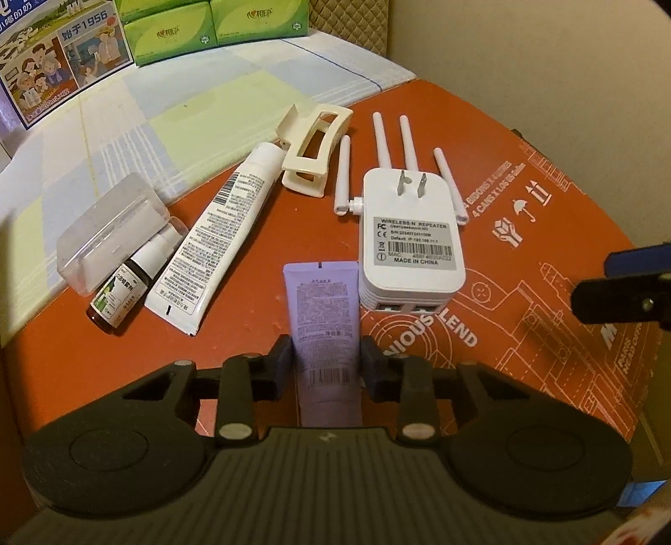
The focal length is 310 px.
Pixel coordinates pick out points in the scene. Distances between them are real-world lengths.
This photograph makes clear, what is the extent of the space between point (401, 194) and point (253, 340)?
0.122 m

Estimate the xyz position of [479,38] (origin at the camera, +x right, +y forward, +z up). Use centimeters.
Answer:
(38.1, 56.3, 57.2)

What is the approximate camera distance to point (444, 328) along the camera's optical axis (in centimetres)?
17.7

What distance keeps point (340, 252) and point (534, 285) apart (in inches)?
5.69

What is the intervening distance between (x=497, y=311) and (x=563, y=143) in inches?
28.17

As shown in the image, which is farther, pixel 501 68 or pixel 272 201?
pixel 501 68

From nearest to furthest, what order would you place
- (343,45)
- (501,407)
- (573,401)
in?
(501,407)
(573,401)
(343,45)

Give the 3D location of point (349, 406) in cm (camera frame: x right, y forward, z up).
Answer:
(1.0, 13.7, -6.6)

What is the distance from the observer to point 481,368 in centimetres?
8.7

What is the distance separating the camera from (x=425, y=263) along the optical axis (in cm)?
16.0

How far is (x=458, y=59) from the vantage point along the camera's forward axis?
65.2cm

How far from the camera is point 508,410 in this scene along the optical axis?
6.1cm

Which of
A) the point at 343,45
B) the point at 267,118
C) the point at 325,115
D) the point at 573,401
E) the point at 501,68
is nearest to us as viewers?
the point at 573,401

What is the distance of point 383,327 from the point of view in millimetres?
177

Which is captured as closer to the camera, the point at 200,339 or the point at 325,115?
the point at 200,339

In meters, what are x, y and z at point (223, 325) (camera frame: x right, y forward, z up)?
(-0.062, 0.176, -0.035)

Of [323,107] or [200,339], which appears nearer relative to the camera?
[200,339]

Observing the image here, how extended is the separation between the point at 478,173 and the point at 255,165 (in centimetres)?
18.6

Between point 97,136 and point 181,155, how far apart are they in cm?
14.6

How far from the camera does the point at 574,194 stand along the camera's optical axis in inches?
9.44

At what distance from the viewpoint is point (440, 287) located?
15.4cm

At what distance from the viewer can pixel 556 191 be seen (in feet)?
0.787

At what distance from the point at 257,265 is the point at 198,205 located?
0.231 feet
